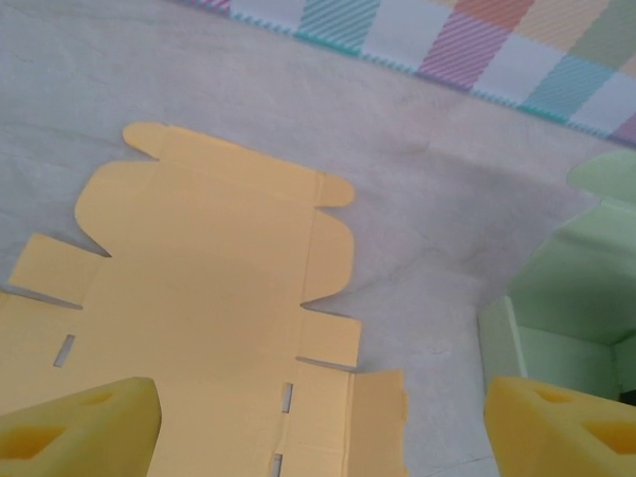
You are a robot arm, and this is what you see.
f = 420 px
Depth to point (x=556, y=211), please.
Around 491 mm.
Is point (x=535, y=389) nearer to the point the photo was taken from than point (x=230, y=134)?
Yes.
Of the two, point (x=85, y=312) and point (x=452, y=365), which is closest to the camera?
Point (x=85, y=312).
